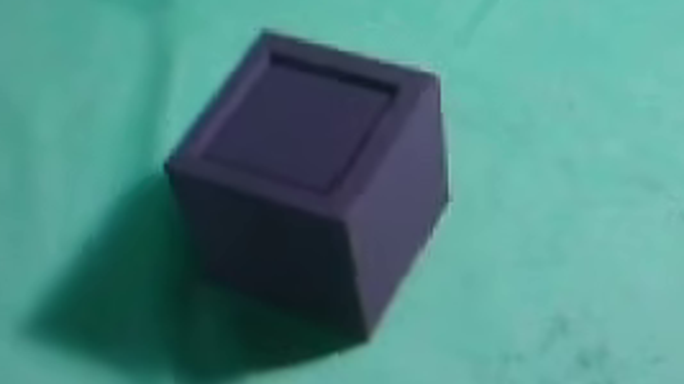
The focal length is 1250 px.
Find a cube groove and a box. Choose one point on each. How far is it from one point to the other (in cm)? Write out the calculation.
Cube groove: pixel (308, 116), depth ≈ 48.2 cm
Box: pixel (308, 180), depth ≈ 46.0 cm
Offset across the image ≈ 2.5 cm
Depth offset = 48.2 - 46.0 = 2.2 cm
Total distance = sqrt(offset across the image^2 + depth offset^2) = sqrt(2.5^2 + 2.2^2) = 3.3 cm
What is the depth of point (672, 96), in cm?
57.3
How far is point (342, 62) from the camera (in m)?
0.496
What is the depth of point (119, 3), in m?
0.668
